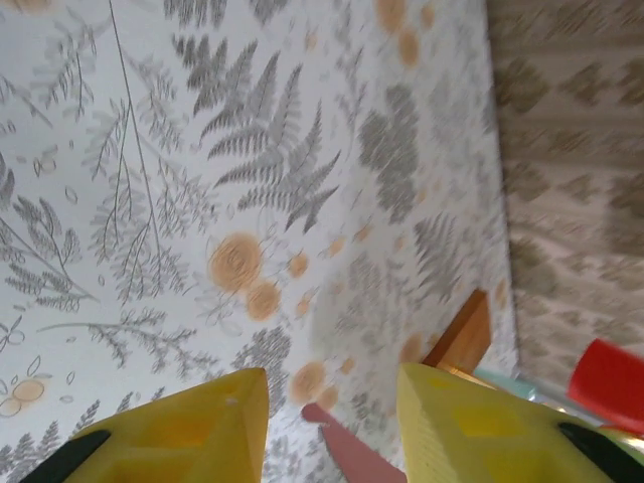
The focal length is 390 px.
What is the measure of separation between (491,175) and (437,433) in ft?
1.72

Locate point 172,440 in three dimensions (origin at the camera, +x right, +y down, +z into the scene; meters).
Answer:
(-0.028, 0.037, 0.072)

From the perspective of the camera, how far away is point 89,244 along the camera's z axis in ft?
0.66

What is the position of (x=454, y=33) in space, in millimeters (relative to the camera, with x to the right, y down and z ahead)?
(128, -207, 387)

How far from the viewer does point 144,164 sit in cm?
21.0

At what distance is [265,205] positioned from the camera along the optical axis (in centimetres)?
27.3

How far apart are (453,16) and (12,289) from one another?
1.357 ft

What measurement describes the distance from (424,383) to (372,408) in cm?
40.3

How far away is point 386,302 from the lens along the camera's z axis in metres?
0.41

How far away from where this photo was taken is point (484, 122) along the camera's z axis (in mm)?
478

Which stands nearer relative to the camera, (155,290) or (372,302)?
(155,290)

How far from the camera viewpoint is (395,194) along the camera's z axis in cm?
38.0

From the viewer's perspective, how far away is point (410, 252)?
1.388 feet

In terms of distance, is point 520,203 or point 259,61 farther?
point 520,203

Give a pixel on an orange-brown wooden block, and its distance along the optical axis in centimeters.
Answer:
(461, 337), 53.9 centimeters

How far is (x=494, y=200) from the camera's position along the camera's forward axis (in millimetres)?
554

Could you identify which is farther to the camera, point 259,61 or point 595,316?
point 595,316

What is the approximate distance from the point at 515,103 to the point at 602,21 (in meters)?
0.12
